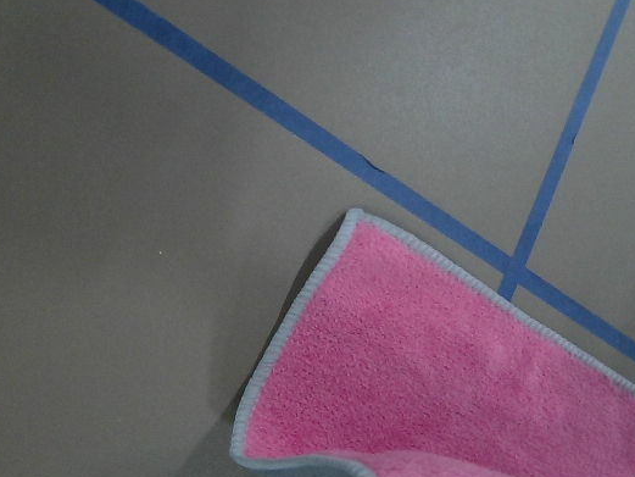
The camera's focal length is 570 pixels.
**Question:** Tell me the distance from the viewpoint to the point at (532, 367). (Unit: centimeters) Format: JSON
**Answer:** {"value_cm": 29.5}

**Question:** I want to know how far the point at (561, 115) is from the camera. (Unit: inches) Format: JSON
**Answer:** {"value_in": 12.1}

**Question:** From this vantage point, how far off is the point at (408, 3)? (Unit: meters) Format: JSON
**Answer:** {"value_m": 0.275}

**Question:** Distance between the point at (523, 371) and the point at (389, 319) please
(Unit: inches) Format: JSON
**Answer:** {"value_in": 3.3}

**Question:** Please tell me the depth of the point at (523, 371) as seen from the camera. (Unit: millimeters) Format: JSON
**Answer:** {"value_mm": 293}

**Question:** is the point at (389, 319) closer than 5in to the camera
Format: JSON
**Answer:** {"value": false}

